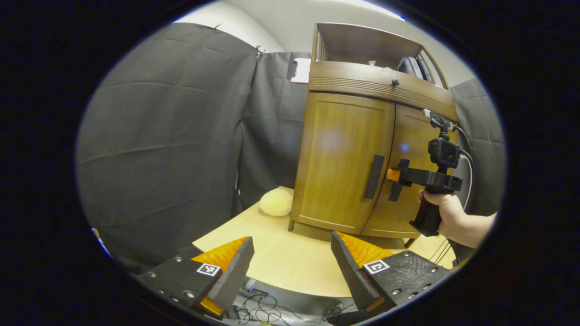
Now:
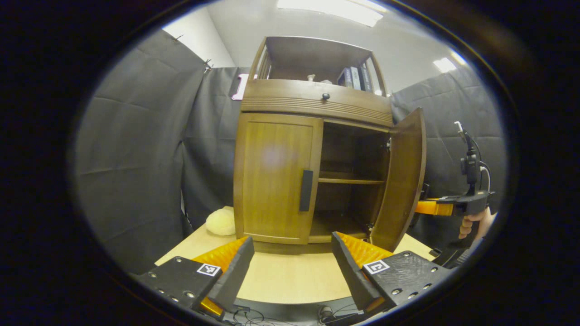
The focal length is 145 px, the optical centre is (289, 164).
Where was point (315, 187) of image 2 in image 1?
[383, 173]
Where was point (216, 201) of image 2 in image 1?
[272, 180]
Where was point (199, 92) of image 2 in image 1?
[256, 75]
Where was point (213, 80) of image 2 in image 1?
[268, 64]
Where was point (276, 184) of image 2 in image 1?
[343, 167]
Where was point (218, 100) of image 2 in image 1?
[276, 82]
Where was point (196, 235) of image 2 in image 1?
[246, 214]
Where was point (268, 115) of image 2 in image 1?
[338, 95]
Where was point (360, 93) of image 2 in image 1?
[424, 83]
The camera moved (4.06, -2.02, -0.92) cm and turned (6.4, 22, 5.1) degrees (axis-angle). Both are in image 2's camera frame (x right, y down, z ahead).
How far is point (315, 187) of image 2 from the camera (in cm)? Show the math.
Match in image 1: (383, 173)
Lens distortion: too large to triangulate
Depth ≈ 46.6 cm
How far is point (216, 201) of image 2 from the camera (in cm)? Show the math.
Match in image 1: (272, 180)
Lens distortion: too large to triangulate
Depth ≈ 89.4 cm
